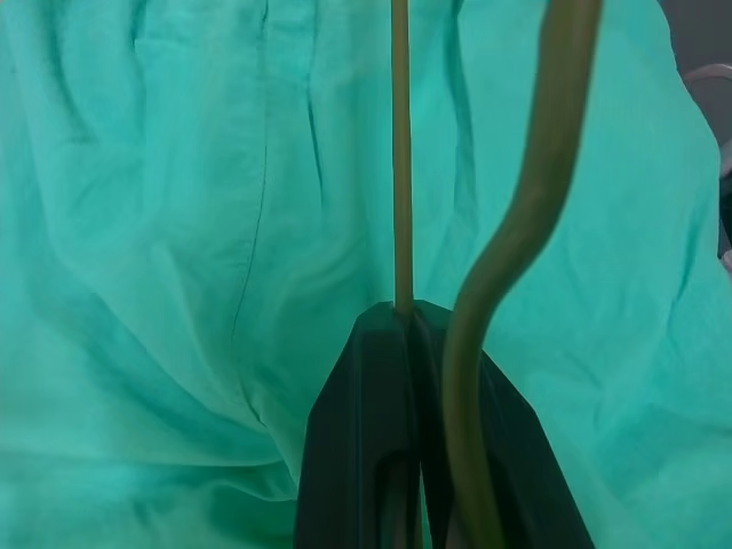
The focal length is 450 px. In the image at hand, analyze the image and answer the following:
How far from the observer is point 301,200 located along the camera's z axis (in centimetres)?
13.8

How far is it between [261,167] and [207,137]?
2.1 cm

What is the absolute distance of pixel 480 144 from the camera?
14.4 cm

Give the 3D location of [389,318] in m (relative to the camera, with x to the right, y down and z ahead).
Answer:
(0.004, 0.008, 0.084)

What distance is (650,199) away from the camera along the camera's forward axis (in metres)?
0.15

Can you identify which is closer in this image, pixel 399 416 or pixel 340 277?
pixel 399 416

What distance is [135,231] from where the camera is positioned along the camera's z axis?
13.3 cm

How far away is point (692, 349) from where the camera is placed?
5.44 inches

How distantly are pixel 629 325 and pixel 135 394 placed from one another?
144 mm

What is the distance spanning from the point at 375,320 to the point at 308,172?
0.07 metres

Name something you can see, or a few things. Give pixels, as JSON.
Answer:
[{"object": "wire", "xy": [400, 173]}]

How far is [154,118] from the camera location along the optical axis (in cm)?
14.8

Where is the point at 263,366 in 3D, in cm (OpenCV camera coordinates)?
(-2.7, 2.3, 11.6)

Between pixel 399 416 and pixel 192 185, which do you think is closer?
pixel 399 416

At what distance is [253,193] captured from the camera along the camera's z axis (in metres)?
0.14

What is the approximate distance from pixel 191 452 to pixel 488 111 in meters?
0.13

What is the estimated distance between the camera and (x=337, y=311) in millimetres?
127
